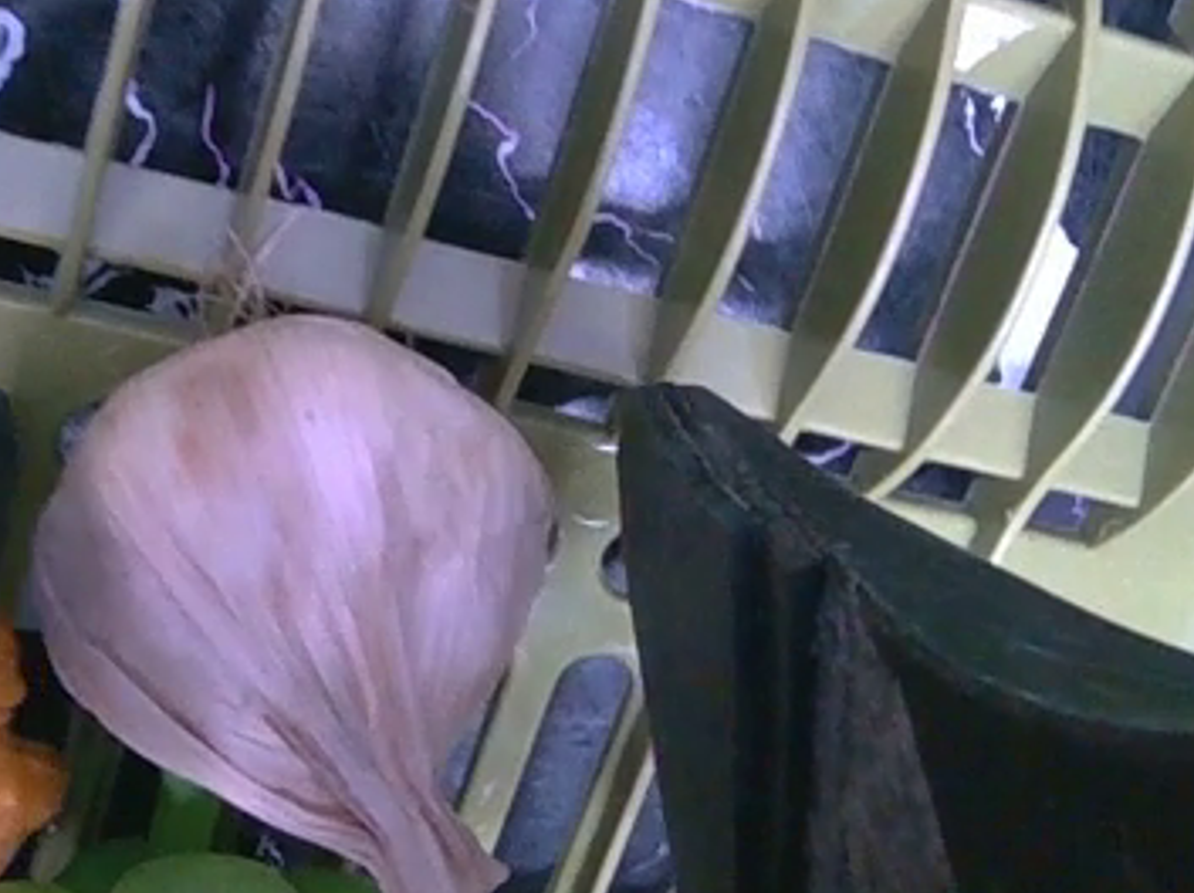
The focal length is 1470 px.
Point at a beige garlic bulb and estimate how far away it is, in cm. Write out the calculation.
Pixel: (299, 515)
Endpoints: (89, 424), (488, 697)
Size in the image = sqrt((488 - 89)^2 + (697 - 424)^2) = 483 px
True size: about 4.3 cm
Depth = focal length * true size / size in the image = 1470 * 4.3 / 483 = 13.1 cm
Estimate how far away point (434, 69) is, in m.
0.156
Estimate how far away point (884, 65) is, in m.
0.160
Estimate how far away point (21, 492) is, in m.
0.163
